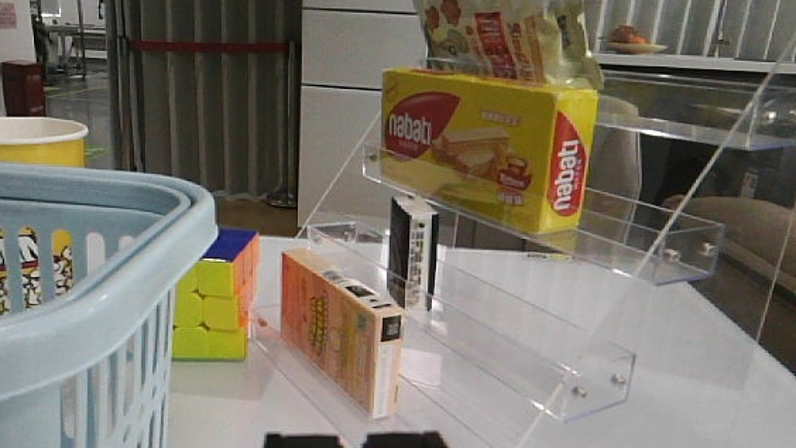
If you stood where the camera is, facing the same way, which way, right or left, would you turn your head to look straight at the yellow paper cup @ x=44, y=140? left
Turning the image 90 degrees clockwise, in which half would the yellow paper cup land, bottom or top? top
